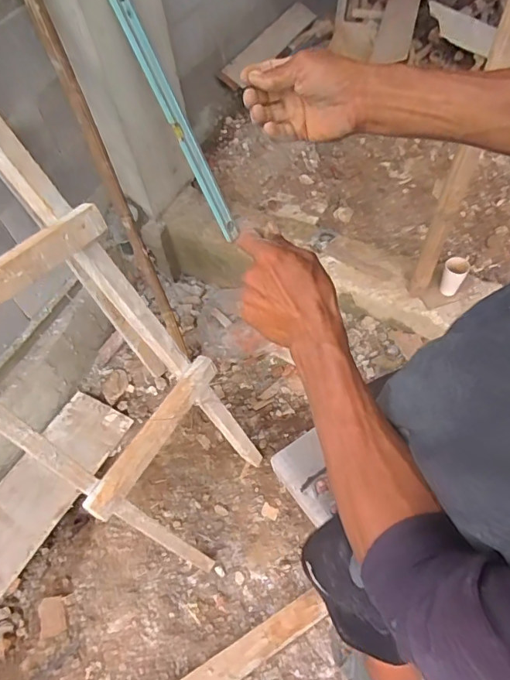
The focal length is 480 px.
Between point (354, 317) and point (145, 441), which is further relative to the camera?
point (354, 317)

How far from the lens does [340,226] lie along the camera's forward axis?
2001 mm

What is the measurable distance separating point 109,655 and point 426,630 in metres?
1.275

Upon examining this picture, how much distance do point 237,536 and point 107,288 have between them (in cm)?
85.7

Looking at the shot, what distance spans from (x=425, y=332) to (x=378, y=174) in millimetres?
814

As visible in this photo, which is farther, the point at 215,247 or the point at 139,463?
the point at 215,247

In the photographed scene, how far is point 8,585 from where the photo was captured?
1560 mm

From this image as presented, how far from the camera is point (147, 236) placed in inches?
81.18

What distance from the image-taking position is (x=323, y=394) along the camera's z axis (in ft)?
1.316

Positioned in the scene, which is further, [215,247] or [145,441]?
[215,247]

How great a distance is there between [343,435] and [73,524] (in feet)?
5.110

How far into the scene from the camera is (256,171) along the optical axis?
7.233 ft

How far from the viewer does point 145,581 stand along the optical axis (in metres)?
1.346

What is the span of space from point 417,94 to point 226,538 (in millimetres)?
1285

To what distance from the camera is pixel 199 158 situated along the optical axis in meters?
1.761

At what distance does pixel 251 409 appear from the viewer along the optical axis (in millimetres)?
1719

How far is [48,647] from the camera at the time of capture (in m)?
1.294

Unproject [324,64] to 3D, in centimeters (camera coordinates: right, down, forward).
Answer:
(6.6, -26.2, 46.8)

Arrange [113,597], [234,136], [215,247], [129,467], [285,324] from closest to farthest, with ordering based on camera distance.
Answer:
1. [285,324]
2. [129,467]
3. [113,597]
4. [215,247]
5. [234,136]

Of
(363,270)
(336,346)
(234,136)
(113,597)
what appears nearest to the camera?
(336,346)

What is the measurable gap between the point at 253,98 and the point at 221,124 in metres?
2.066

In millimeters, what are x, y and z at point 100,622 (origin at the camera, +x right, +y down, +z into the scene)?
(-429, 784, 1290)

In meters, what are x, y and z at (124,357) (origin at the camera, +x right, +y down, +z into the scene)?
(-0.573, 0.079, 2.082)
